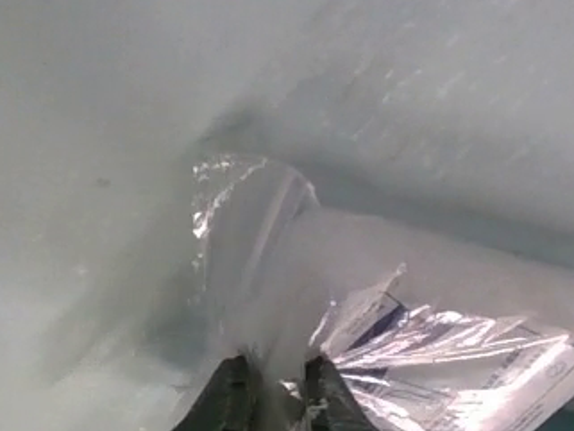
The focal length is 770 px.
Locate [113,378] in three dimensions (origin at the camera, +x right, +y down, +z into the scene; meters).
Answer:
(-0.037, 0.034, 0.160)

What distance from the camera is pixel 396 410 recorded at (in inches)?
6.71

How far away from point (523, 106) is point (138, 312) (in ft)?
0.256

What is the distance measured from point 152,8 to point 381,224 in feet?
0.193

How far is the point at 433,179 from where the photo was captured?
5.45 inches

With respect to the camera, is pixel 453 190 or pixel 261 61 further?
pixel 453 190

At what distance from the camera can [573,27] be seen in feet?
0.390

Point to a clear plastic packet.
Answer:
[421,351]

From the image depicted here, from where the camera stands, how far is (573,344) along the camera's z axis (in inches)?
6.76

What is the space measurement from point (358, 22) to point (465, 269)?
2.45 inches

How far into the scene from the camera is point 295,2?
102 millimetres

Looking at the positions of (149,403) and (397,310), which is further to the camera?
(149,403)

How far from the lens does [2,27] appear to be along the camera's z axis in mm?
94

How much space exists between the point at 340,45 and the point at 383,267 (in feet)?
0.142

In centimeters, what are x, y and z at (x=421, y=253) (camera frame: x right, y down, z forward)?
(2.5, 0.7, 14.3)

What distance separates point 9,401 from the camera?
15.7 centimetres

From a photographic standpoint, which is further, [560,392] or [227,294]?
[560,392]

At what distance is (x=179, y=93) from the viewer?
109mm
